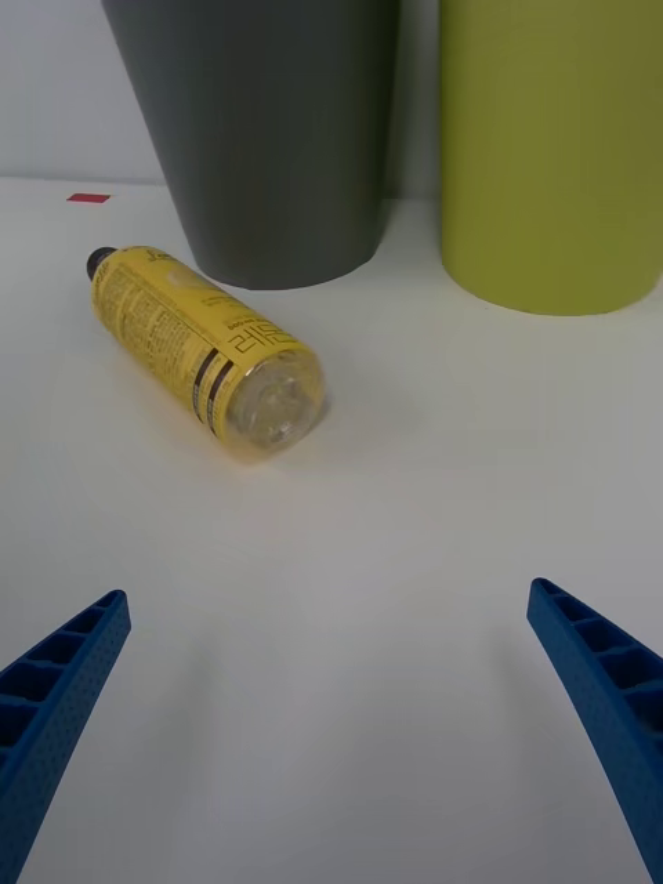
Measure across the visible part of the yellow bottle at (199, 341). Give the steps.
True size ~ 5.8 cm
Edge pixels: (162, 382), (238, 301)
Apparent size = sqrt((238 - 162)**2 + (382 - 301)**2) = 111 px
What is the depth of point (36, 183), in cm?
59.5
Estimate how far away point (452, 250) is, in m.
0.384
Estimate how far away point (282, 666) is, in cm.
21.2
